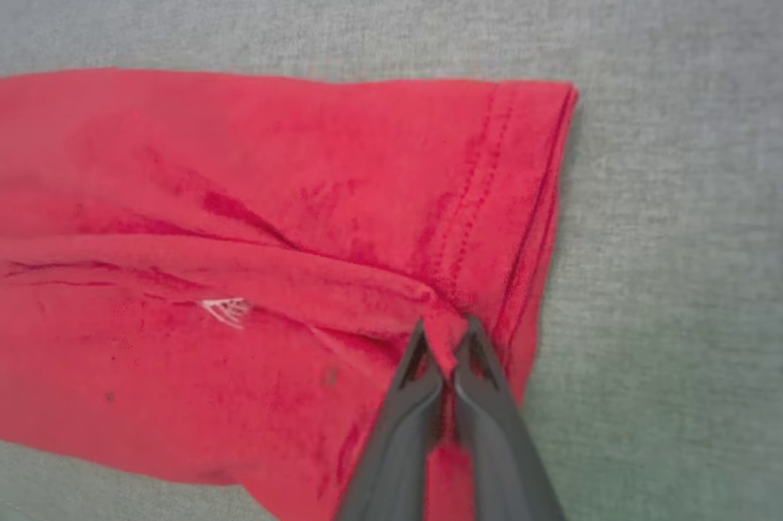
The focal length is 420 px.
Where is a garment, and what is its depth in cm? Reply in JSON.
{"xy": [189, 235], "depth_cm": 13.4}
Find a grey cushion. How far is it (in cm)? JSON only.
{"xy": [758, 399], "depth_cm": 9.2}
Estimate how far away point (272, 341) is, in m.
0.130
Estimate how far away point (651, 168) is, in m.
0.101
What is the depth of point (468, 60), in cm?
11.6
